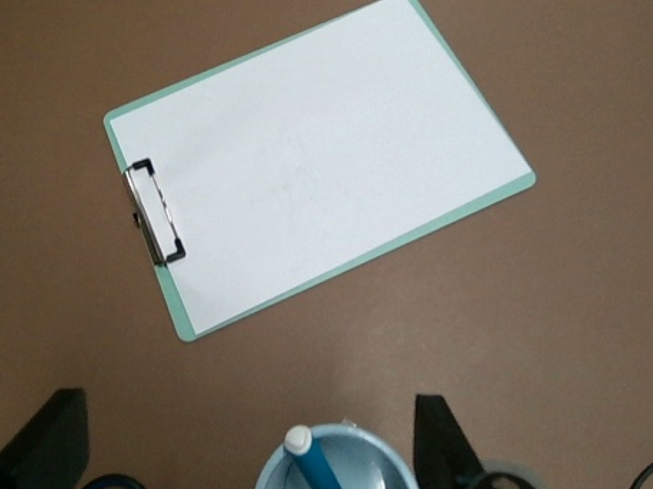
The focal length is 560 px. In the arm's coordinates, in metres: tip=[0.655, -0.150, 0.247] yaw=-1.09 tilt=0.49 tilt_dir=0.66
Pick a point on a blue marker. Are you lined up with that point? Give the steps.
Blue marker: at (299, 445)
Where the gripper would land: (309, 413)
Offset right in the image: about 0.002 m
Offset up in the image: about -0.016 m
Image right, in the arm's axes = (cos(yaw), sin(yaw)) = (cos(-1.09), sin(-1.09)) = (0.462, -0.887)
Image up, in the arm's axes = (-sin(yaw), cos(yaw)) = (0.887, 0.462)
Move = offset right * image right + offset up * image up = 0.002 * (0.462, -0.887) + (-0.016) * (0.887, 0.462) = (-0.013, -0.009) m
New position = tip + move = (0.655, -0.150) + (-0.013, -0.009) = (0.642, -0.159) m
Distance to move = sqrt((-0.013)^2 + (-0.009)^2) = 0.016 m
Lined up (within 0.02 m)? 0.016 < 0.02, so yes
